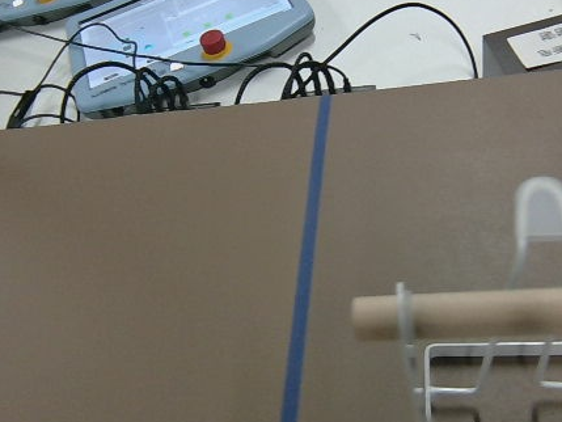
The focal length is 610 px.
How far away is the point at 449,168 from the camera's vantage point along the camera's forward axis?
1.399ft

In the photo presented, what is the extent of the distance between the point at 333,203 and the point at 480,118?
13.1 centimetres

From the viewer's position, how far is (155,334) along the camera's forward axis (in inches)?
15.96

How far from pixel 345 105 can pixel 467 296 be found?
341 mm

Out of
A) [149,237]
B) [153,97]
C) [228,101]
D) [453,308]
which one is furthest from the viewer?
[228,101]

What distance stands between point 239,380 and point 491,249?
0.583 ft

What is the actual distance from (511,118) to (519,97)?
2.3cm

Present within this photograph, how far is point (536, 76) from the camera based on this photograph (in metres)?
0.459

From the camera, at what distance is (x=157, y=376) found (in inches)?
15.17

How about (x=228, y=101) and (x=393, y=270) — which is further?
(x=228, y=101)

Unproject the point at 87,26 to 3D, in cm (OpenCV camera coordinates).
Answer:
(-24.7, -23.6, 80.5)

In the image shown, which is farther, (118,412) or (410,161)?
(410,161)

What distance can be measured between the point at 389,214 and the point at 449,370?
12.3cm

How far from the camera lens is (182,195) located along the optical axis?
0.478 meters

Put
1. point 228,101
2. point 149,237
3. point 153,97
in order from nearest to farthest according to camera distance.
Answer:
1. point 149,237
2. point 153,97
3. point 228,101

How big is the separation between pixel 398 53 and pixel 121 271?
16.07 inches

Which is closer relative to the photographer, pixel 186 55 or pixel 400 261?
pixel 400 261

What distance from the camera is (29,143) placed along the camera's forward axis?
1.866ft

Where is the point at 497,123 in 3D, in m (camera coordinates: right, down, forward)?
(0.161, -0.065, 0.440)

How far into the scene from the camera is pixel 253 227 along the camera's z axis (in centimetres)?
44.0

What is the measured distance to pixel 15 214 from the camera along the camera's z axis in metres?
0.515

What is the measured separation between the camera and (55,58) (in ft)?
2.810

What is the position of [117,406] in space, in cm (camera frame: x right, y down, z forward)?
(-10.0, 12.0, 38.0)
